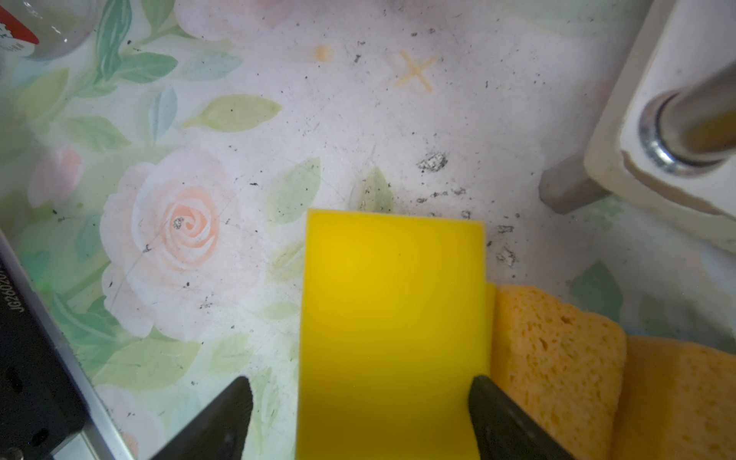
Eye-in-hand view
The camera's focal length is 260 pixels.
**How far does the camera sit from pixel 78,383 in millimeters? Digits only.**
157

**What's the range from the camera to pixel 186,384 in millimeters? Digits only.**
154

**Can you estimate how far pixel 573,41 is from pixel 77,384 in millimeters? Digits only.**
372

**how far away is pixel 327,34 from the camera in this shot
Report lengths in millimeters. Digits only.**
175

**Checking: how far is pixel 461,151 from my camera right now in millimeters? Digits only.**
163

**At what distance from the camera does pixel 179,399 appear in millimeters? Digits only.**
153

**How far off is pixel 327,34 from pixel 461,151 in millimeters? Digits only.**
118

